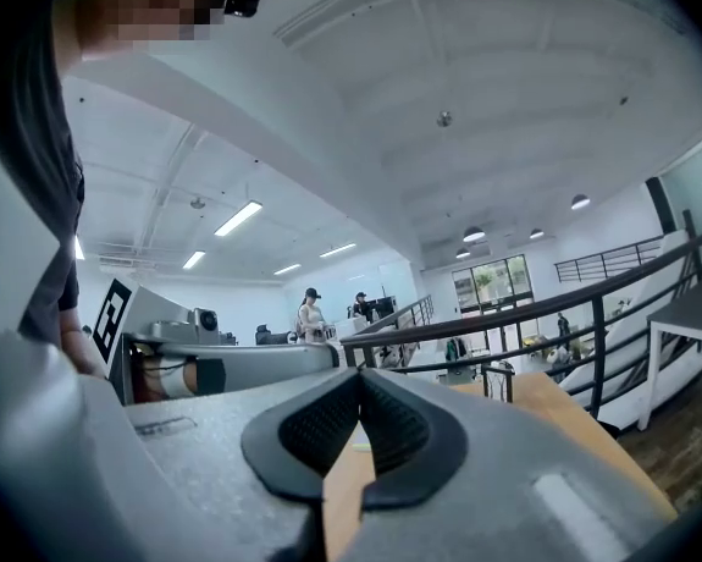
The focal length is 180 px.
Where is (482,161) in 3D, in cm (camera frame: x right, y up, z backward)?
(279.7, 255.4, -295.1)

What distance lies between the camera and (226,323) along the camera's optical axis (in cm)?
524.0

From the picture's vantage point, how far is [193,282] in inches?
182.50

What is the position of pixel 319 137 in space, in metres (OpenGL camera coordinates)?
(-0.265, 1.126, -1.219)

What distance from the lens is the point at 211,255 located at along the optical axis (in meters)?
5.12

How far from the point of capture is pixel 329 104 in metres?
1.50

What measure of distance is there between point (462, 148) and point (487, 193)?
2.18 meters

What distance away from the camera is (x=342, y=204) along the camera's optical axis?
1679 mm

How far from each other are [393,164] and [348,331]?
10.166ft

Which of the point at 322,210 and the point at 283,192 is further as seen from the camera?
the point at 322,210

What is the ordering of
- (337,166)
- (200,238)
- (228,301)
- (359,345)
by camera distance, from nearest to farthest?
(359,345)
(337,166)
(200,238)
(228,301)

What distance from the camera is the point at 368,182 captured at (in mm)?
2173

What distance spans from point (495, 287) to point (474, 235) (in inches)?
145.78

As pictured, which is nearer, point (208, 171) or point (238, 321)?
point (208, 171)

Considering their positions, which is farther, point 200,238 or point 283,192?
point 200,238

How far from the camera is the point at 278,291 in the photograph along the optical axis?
723.8cm

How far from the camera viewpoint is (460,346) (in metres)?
7.24

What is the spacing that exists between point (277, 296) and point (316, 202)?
451.5cm

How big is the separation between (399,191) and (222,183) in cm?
367.1

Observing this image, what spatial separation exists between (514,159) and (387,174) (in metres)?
2.99

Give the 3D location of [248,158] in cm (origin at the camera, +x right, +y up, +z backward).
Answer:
(-160.6, 187.0, -232.9)

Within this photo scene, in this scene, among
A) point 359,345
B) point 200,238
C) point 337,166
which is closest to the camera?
point 359,345

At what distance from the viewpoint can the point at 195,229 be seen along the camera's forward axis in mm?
3658
